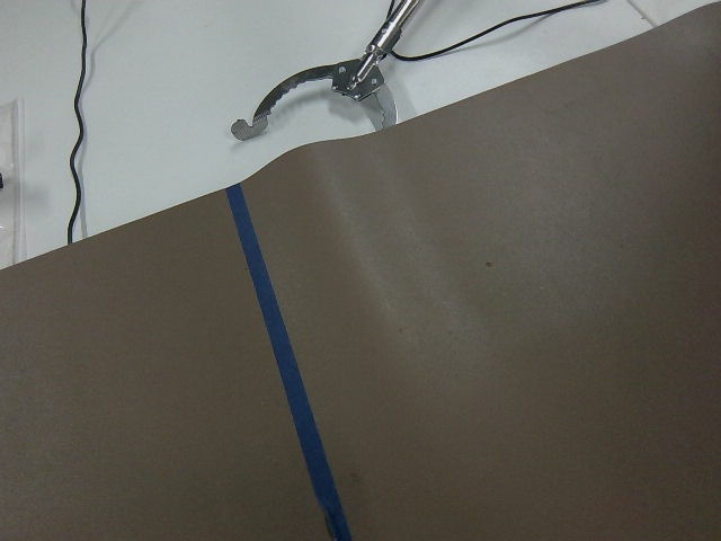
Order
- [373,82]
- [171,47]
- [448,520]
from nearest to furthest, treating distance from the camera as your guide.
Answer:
[448,520], [373,82], [171,47]

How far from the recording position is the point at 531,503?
9.12 inches

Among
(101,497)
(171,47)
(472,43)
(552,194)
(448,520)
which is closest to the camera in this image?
(448,520)

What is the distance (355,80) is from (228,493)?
14.47 inches

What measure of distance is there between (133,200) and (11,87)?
0.794 feet

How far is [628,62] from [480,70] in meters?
0.181

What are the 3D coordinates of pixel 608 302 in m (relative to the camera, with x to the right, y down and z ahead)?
(0.127, 0.015, 0.269)

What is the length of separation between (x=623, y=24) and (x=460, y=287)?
1.278 ft

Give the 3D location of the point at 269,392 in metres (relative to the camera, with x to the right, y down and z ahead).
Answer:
(-0.047, 0.061, 0.270)

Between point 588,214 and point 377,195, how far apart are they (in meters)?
0.121

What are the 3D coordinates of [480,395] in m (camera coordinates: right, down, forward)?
(0.058, 0.059, 0.256)

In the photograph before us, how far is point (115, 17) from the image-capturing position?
23.74 inches

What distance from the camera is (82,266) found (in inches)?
12.69

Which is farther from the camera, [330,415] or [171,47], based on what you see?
[171,47]

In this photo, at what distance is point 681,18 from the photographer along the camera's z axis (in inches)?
13.83

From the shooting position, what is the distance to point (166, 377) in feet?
0.925

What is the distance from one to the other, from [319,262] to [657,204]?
19.2 cm

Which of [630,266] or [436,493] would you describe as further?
[630,266]

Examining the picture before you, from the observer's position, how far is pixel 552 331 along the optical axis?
0.266m

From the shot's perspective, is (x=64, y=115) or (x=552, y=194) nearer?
(x=552, y=194)

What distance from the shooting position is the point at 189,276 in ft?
1.013

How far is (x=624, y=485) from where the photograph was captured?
0.755ft

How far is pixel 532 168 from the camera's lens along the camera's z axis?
313 millimetres
